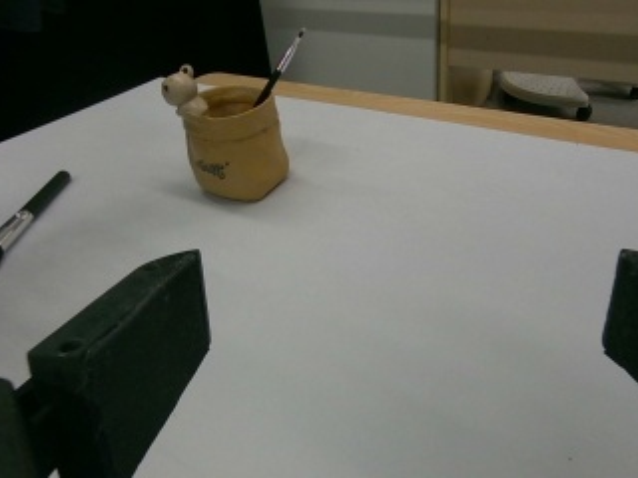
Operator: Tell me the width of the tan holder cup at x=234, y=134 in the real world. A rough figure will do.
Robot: 8 cm
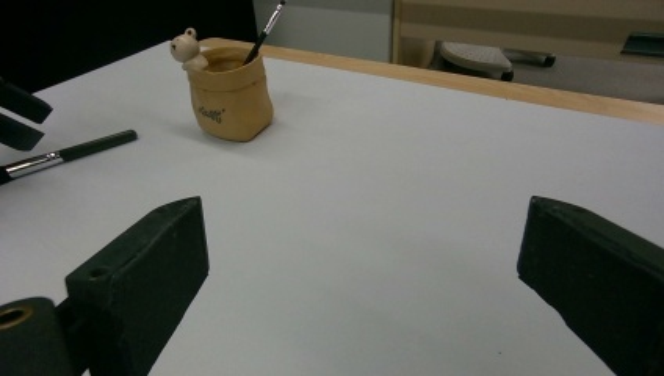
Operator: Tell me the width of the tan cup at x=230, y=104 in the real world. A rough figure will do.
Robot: 8 cm
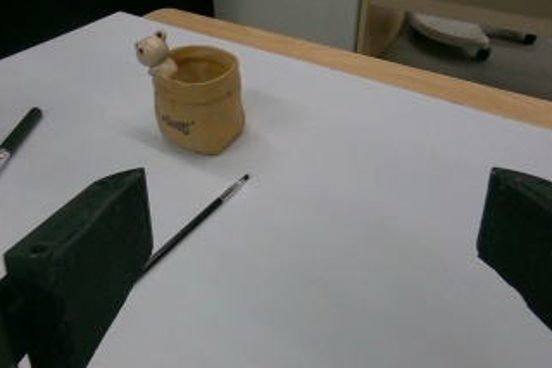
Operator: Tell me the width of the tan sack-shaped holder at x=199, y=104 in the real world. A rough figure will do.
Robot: 7 cm
